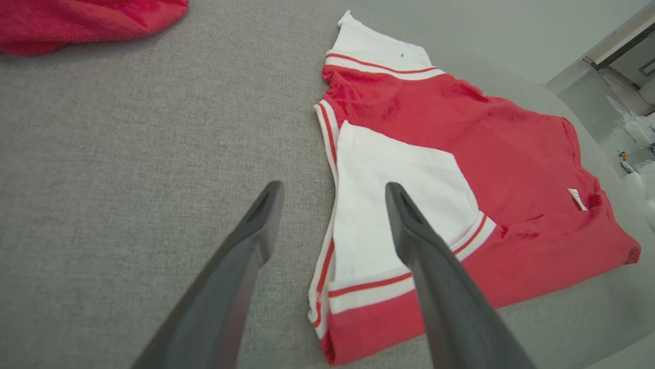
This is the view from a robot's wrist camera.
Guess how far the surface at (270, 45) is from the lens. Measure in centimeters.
23.1 centimeters

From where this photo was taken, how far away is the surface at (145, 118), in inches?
6.2 inches

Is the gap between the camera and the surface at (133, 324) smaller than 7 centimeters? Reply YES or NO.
NO

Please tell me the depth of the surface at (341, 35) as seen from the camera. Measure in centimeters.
26.7 centimeters

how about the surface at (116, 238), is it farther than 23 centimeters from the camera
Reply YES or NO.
NO

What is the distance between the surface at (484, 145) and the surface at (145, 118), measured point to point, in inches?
12.2 inches

